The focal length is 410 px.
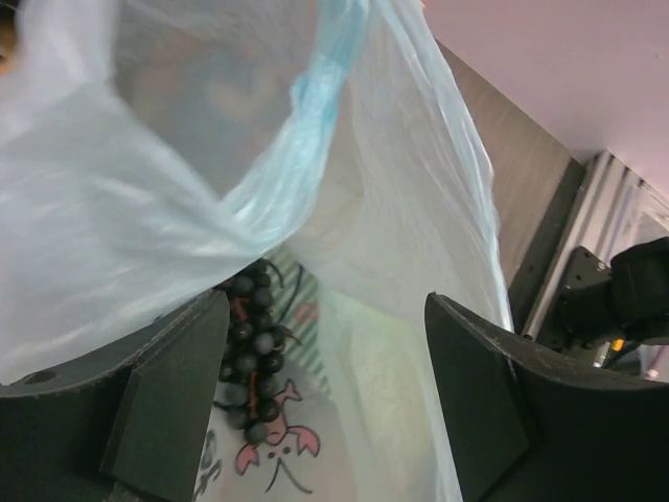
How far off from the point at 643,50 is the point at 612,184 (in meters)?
0.18

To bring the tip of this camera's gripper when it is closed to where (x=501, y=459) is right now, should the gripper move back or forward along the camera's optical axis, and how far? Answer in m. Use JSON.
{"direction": "back", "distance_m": 0.063}

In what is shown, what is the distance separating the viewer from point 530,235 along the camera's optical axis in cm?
51.0

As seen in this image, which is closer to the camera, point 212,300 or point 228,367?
point 212,300

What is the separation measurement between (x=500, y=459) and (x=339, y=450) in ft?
0.93

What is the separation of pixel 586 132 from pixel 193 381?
0.70m

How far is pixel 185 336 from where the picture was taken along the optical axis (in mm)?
107

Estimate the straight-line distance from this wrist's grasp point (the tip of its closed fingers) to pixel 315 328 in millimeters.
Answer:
219

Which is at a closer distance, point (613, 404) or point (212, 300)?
point (613, 404)

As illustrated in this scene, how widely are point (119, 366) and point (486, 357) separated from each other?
0.258ft

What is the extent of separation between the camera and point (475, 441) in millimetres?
102

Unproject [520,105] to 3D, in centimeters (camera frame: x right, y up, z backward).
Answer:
(27.6, 22.1, -60.8)

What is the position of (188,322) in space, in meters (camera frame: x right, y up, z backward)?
(-0.040, -0.019, -0.112)

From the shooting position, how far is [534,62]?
58.8 centimetres

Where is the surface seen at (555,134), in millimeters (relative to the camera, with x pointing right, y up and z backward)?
(333, 180, -615)

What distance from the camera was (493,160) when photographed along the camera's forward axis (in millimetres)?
538

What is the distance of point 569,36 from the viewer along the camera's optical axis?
1.785ft

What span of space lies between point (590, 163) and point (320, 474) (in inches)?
23.38

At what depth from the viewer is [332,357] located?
0.36 m

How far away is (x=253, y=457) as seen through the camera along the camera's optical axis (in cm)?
31.8

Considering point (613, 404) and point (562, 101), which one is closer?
point (613, 404)

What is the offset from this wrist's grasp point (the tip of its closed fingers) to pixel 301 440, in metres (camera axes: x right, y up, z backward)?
(-0.024, -0.135, -0.184)

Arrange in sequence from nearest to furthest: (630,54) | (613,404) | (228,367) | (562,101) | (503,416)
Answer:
1. (613,404)
2. (503,416)
3. (228,367)
4. (630,54)
5. (562,101)

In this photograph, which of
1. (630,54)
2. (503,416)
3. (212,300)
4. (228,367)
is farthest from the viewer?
(630,54)

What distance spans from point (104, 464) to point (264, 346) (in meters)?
0.25

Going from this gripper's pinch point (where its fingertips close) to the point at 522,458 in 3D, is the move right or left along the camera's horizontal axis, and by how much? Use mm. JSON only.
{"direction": "right", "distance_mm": 39}

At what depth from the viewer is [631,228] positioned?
1.883 ft
